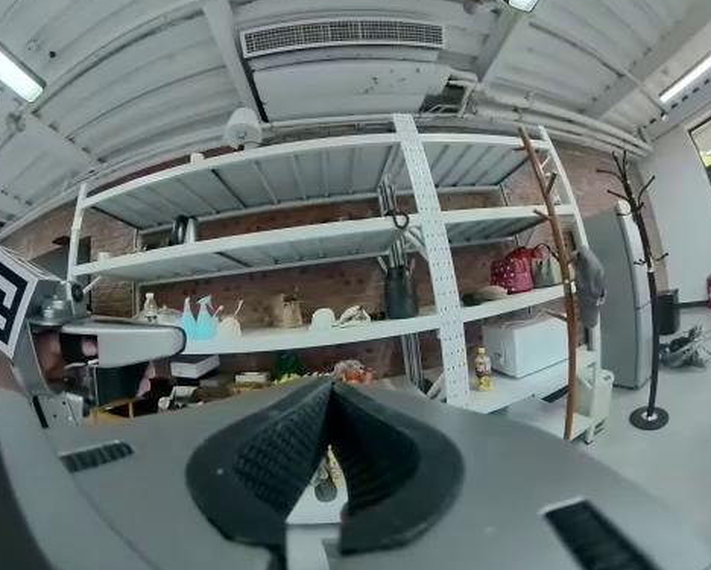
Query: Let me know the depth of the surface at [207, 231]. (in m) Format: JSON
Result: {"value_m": 1.467}
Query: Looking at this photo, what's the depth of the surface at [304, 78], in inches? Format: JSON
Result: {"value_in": 44.0}
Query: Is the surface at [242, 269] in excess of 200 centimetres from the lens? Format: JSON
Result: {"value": false}
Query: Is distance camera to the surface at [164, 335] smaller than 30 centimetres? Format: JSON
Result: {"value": true}
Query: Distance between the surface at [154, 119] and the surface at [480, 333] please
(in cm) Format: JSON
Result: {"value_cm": 321.6}
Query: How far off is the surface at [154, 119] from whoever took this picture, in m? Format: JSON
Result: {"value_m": 1.281}
